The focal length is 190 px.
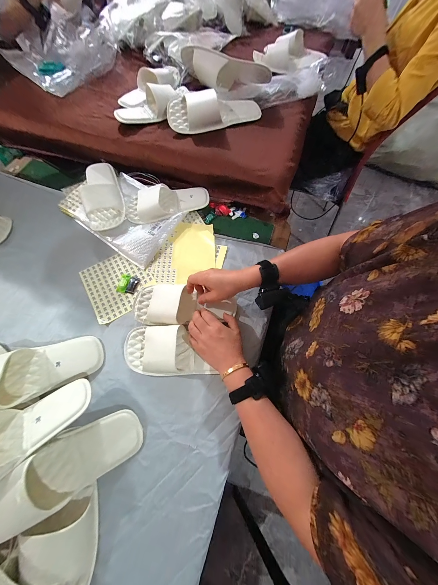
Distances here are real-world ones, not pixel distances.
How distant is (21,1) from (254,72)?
906mm

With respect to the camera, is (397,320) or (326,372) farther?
(326,372)

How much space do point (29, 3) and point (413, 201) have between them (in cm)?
230.4

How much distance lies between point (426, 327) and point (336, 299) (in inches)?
4.91

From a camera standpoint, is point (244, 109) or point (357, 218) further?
point (357, 218)

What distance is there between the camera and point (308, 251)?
0.39m

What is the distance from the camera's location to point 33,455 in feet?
0.97

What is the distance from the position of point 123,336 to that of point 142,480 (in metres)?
0.27

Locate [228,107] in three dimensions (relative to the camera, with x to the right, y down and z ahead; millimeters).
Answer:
(28, -546, 572)

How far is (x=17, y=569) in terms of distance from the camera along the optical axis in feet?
0.90

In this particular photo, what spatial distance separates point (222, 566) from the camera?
2.528ft

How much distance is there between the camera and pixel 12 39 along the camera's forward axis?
765mm

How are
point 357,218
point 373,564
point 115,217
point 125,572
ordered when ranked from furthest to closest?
point 357,218 → point 115,217 → point 125,572 → point 373,564

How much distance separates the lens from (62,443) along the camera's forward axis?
1.080ft

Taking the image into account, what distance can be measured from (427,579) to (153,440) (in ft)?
1.21

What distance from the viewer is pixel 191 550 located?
1.048ft

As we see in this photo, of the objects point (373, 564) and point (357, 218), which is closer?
point (373, 564)

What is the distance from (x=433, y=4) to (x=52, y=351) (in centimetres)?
123.8

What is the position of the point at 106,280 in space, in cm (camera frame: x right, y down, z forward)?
(-29.0, -3.1, 49.7)

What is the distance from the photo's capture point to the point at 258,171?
0.51m

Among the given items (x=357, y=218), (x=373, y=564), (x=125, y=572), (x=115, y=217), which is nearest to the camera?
(x=373, y=564)

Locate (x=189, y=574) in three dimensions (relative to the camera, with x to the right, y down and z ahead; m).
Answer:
(-0.047, 0.450, 0.309)

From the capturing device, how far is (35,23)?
0.73 metres
